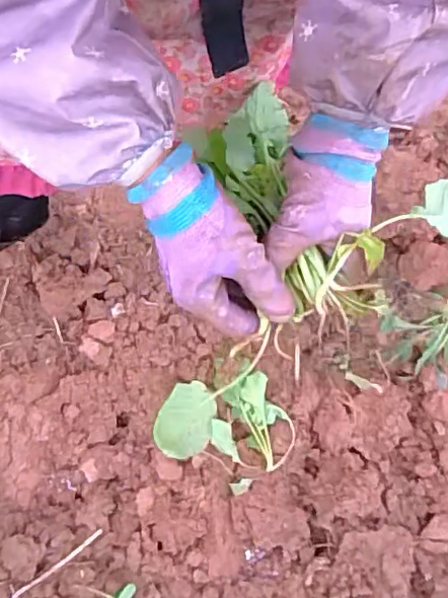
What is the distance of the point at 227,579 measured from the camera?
3.243 feet

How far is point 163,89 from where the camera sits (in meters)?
0.35

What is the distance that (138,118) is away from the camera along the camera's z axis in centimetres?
34.3

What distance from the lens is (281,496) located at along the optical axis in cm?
102.7

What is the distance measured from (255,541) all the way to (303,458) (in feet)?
0.52

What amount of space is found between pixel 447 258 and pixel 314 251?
75.1 centimetres

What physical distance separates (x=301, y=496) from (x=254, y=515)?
88 millimetres

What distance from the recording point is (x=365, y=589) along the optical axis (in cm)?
96.3

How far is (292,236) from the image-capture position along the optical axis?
405 mm

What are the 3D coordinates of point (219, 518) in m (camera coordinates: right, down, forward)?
(-0.011, 0.367, 1.018)

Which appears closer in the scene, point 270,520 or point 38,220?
point 38,220

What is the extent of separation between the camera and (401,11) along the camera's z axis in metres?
0.33

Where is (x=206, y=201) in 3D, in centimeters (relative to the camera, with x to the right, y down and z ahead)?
(-1.2, -6.1, 37.4)

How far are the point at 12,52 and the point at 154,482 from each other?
2.566 ft

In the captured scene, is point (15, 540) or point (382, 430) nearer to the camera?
point (15, 540)

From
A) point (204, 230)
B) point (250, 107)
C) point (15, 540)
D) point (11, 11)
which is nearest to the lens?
point (11, 11)

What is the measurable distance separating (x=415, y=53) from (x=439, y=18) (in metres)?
0.02

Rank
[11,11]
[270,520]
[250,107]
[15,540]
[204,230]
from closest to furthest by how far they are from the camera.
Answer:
[11,11] < [204,230] < [250,107] < [15,540] < [270,520]

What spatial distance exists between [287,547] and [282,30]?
32.29 inches

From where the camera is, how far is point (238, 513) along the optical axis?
3.350 feet

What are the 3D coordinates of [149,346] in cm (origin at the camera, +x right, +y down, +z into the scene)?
(-13.4, 8.3, 105.7)

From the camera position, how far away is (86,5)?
31.0 centimetres

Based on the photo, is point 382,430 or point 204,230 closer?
point 204,230
